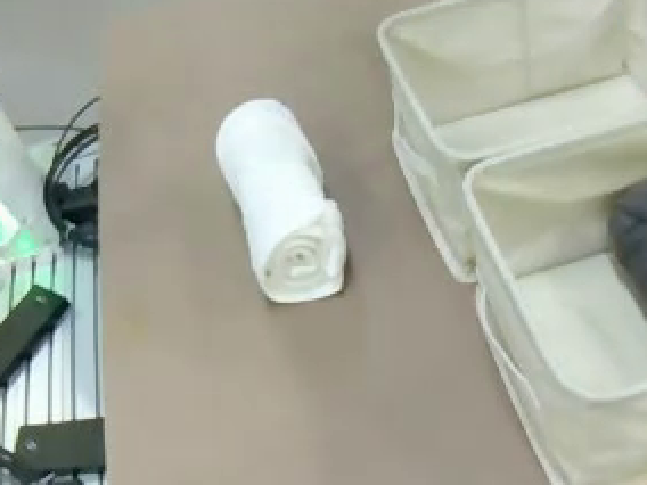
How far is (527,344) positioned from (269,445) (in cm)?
23.0

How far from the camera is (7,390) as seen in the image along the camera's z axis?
0.91 metres

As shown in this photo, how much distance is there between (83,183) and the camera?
1.09 meters

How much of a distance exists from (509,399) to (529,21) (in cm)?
37.6

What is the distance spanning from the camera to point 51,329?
0.96 m

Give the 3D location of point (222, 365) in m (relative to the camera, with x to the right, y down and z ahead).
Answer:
(-0.086, 0.104, 0.695)

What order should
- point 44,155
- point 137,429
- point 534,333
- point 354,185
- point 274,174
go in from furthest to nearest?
point 44,155 → point 354,185 → point 274,174 → point 137,429 → point 534,333

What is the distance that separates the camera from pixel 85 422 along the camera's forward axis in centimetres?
84.3

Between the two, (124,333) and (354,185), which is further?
(354,185)

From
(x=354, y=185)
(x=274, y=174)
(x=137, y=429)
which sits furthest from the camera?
(x=354, y=185)

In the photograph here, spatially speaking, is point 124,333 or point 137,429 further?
point 124,333

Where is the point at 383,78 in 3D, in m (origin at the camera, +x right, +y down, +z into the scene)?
(0.067, -0.185, 0.920)

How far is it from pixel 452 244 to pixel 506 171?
116 mm

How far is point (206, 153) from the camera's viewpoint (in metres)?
0.89

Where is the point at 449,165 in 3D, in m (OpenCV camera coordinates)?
(0.094, -0.059, 0.614)

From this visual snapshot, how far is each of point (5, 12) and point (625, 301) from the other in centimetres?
319.6

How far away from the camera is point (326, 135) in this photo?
2.859 ft

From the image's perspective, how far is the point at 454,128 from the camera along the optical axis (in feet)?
2.73

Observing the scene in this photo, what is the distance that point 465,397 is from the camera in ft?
2.07

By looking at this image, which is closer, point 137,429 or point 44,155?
point 137,429

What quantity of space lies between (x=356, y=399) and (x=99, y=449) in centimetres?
32.0

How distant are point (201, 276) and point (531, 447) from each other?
0.35 meters

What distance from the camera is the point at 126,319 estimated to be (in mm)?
751
